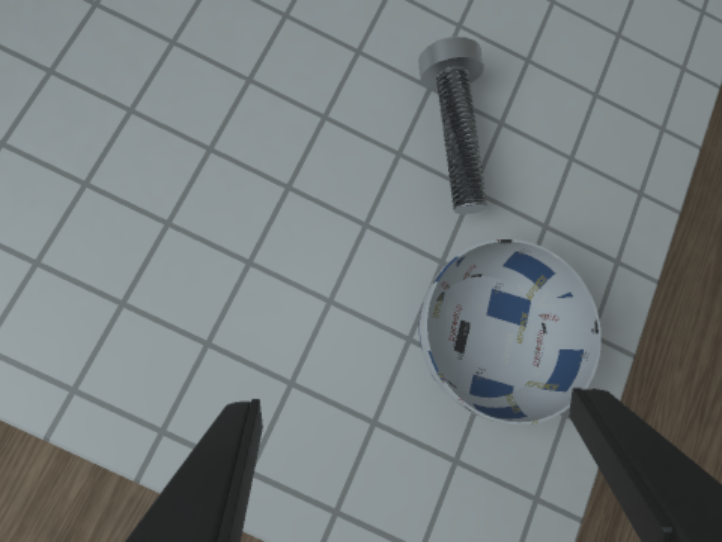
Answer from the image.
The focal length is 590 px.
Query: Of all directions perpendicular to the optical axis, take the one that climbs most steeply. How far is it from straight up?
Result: approx. 75 deg
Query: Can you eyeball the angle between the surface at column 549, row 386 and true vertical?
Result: approx. 23 deg
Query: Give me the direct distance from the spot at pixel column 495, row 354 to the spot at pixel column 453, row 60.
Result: approx. 172 millimeters
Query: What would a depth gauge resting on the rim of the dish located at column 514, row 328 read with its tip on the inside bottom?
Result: approx. 38 millimeters
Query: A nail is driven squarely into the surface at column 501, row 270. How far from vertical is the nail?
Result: approx. 61 deg
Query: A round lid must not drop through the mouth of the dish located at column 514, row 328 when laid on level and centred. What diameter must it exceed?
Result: approx. 94 millimeters
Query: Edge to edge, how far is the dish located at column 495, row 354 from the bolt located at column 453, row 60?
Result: approx. 24 millimeters
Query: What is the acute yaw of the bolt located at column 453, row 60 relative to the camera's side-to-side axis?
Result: approx. 84 deg
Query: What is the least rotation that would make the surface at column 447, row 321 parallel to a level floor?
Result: approx. 0 deg
